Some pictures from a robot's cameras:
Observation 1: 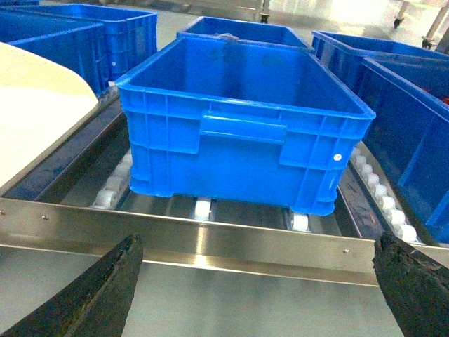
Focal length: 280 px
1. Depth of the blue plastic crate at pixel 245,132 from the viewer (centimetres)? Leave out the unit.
33.4
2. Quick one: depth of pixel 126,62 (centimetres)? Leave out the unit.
87.0
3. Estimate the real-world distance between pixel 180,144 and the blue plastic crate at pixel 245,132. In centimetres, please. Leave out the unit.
8.9
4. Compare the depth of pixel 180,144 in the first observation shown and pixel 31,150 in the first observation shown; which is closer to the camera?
pixel 31,150 in the first observation shown
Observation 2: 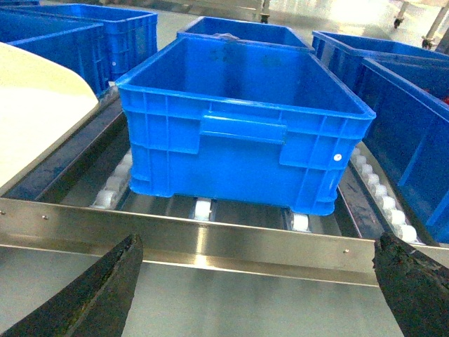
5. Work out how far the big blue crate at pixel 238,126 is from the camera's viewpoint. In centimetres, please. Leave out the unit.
33.0
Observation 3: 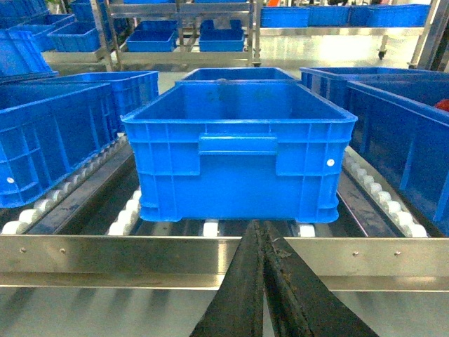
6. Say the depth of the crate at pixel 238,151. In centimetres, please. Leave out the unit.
36.5
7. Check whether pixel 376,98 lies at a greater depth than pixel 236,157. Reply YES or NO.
YES
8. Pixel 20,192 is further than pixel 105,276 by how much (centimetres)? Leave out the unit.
7.2
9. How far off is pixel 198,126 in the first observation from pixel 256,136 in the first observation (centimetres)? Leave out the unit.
7.3
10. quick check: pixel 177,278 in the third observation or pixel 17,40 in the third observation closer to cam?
pixel 177,278 in the third observation
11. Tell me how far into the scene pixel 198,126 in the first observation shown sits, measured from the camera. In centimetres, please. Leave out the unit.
34.6
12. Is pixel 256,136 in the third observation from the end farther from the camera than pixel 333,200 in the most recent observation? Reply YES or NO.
NO
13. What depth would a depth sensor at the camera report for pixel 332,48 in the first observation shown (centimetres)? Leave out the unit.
86.6
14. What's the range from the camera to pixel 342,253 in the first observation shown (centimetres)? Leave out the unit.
37.9
